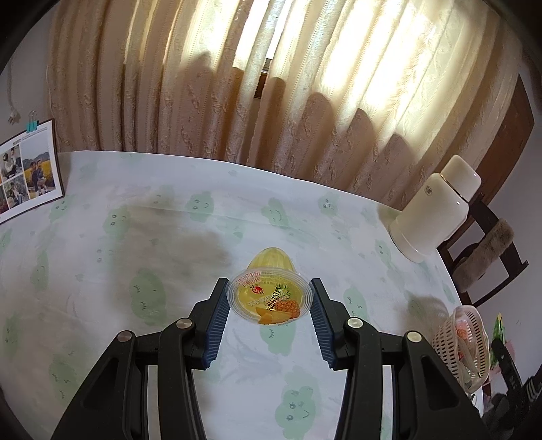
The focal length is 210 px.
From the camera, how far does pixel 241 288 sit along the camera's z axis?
0.10 meters

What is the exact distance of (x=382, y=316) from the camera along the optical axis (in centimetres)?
26.9

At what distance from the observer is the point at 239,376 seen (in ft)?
0.57

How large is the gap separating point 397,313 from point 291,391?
0.22 metres

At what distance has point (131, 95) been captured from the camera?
1.727ft

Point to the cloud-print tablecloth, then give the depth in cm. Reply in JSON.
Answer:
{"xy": [135, 254], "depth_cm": 22.6}

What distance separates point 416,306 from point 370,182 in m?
0.82

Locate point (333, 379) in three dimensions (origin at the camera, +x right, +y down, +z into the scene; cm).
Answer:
(7.5, 17.6, 19.1)

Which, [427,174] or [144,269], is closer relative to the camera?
[144,269]

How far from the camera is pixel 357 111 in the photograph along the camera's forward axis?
736 mm

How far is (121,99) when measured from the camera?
1.755ft

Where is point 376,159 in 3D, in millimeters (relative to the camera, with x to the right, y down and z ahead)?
(472, -313, 803)

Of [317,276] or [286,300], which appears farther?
[317,276]

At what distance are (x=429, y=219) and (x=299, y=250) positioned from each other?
28.2 cm

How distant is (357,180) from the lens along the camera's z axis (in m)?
0.91

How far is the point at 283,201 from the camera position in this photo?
376 millimetres

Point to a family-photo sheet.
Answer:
[28,169]

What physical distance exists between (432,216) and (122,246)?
531mm

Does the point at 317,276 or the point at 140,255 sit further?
the point at 317,276

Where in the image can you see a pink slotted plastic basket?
(465,342)
